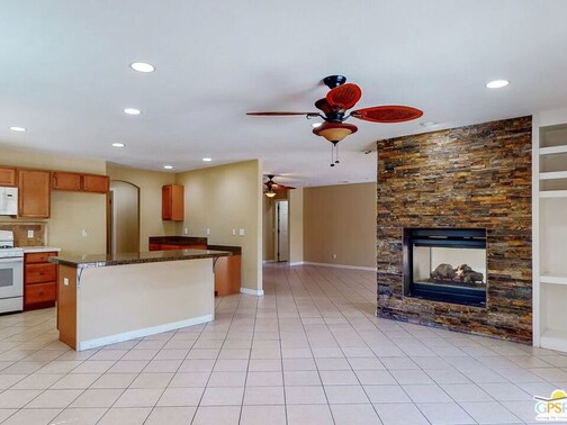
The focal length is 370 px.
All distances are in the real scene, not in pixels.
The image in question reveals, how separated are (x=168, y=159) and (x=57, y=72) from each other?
145 inches

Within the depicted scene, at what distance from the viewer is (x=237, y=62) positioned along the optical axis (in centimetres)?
267

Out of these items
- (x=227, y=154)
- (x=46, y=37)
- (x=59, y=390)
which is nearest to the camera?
(x=46, y=37)

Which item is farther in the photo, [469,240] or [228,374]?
[469,240]

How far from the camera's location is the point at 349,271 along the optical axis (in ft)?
32.4

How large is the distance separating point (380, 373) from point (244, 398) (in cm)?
123

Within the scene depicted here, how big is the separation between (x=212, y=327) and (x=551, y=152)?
4.25 m

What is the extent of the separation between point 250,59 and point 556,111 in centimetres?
333

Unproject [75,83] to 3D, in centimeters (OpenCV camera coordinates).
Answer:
(-175, -108, 302)

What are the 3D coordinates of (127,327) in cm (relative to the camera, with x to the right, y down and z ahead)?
(-172, 127, 399)

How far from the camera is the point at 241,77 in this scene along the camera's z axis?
2930 millimetres

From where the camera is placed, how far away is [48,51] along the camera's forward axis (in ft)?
8.04

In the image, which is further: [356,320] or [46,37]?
[356,320]

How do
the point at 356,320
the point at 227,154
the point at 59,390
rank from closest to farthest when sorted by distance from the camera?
the point at 59,390
the point at 356,320
the point at 227,154

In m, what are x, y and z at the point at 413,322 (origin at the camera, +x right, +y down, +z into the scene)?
(1.68, 1.42, 4.88)

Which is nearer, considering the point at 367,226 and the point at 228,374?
the point at 228,374

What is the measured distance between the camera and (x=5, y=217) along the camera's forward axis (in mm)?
5449

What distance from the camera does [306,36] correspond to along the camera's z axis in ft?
7.61

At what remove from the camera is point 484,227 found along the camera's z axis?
4359 millimetres

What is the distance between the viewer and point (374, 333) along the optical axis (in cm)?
441

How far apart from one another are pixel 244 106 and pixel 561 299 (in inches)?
158

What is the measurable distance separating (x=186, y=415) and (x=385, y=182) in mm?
3834

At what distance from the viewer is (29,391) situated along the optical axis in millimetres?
2743
